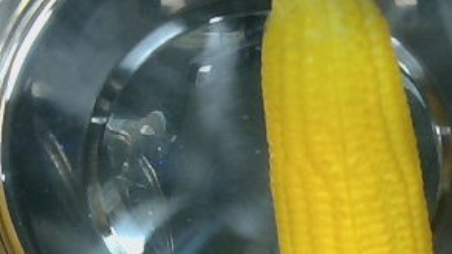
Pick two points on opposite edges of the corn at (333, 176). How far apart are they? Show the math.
True size ≈ 4.7 cm
Edges: (271, 185), (418, 164)
Apparent size = √((418 - 271)² + (185 - 164)²) = 148 px
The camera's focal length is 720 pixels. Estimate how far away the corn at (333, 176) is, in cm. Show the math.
Depth = focal length × true size / apparent size = 720 × 4.7 / 148 = 22.9 cm
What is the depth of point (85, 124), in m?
0.258
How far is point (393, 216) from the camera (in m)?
0.220
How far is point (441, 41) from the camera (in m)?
0.240
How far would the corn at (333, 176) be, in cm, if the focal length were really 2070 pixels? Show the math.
Depth = focal length × true size / apparent size = 2070 × 4.7 / 148 = 65.7 cm
